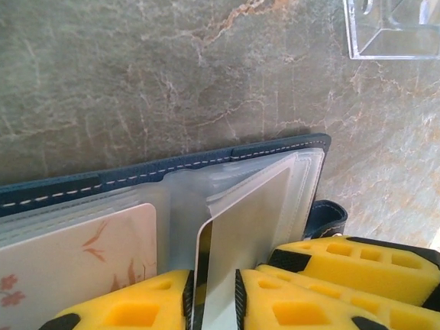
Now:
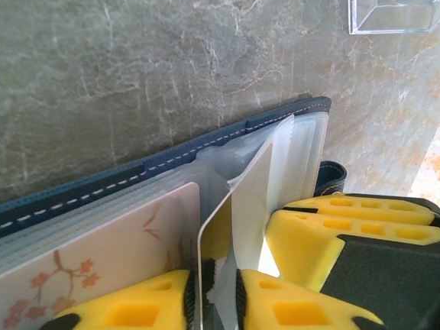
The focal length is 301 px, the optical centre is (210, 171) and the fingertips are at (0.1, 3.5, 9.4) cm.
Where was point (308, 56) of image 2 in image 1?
[297, 84]
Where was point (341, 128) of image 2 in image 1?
[346, 157]
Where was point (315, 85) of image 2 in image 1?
[308, 113]
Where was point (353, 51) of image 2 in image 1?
[357, 76]
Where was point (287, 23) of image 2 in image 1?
[266, 50]
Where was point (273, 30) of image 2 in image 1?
[248, 58]
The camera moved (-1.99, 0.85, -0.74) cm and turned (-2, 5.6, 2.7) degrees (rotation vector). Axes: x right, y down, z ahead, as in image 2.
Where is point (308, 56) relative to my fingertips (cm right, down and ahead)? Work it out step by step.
Same point in image 1: (297, 84)
Lens distortion: small
Corrected for the turn = (297, 84) rotated by (2, -5.6, -2.7) degrees = (262, 71)
Parallax in x = 262 - 308 = -46 px
Pixels from centre = 262 - 210 = 52 px
Depth = (focal length * move right - pixels from centre * move ahead) / parallax = (301 * (-1.99) - 52 * (-0.74)) / (-46) = (-598.99 - (-38.48)) / (-46) = -560.51 / (-46) = 12.2 cm
Right of the camera = (x - centre x) * depth / focal length = (308 - 210) * 12.2 / 301 = 4.0 cm
Down from the camera = (y - centre y) * depth / focal length = (56 - 171) * 12.2 / 301 = -4.7 cm
From the fingertips = (right, down, depth) - fingertips = (4.0, -4.7, 12.2) - (0.1, 3.5, 9.4) = (3.9, -8.2, 2.8) cm
Between the fingers? no
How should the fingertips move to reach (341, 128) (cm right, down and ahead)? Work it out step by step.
Same point in image 1: (346, 157)
Lens distortion: small
Corrected for the turn = (346, 157) rotated by (2, -5.6, -2.7) degrees = (311, 142)
Parallax in x = 311 - 341 = -30 px
Pixels from centre = 311 - 210 = 101 px
Depth = (focal length * move right - pixels from centre * move ahead) / parallax = (301 * (-1.99) - 101 * (-0.74)) / (-30) = (-598.99 - (-74.74)) / (-30) = -524.25 / (-30) = 17.5 cm
Right of the camera = (x - centre x) * depth / focal length = (341 - 210) * 17.5 / 301 = 7.6 cm
Down from the camera = (y - centre y) * depth / focal length = (128 - 171) * 17.5 / 301 = -2.5 cm
From the fingertips = (right, down, depth) - fingertips = (7.6, -2.5, 17.5) - (0.1, 3.5, 9.4) = (7.5, -6.0, 8.1) cm
Between the fingers? no
